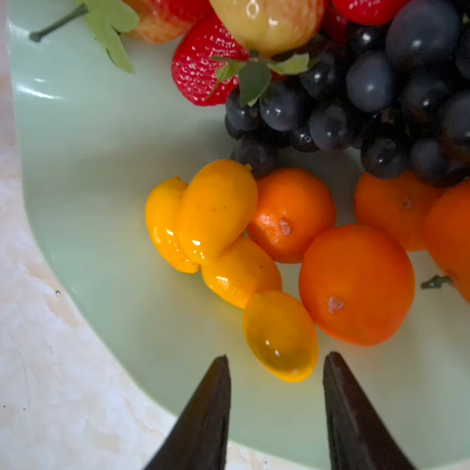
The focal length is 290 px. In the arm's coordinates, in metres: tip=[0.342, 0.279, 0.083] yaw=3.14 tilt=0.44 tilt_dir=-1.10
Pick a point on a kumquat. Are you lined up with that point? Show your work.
Kumquat: at (278, 335)
Where the gripper would land: (277, 360)
Gap right in the picture: about 0.001 m
Gap up in the picture: about 0.008 m
Picture right, in the arm's axes = (cos(yaw), sin(yaw)) = (cos(3.14), sin(3.14)) = (-1.000, 0.002)
Picture up, in the arm's axes = (-sin(yaw), cos(yaw)) = (-0.002, -1.000)
Move = gap right * picture right + gap up * picture up = 0.001 * (-1.000, 0.002) + 0.008 * (-0.002, -1.000) = (-0.001, -0.008) m
Goal = tip + move = (0.342, 0.279) + (-0.001, -0.008) = (0.341, 0.271) m
Length of the move = sqrt((-0.001)^2 + (-0.008)^2) = 0.008 m
Lined up (within 0.02 m)? 0.008 < 0.02, so yes
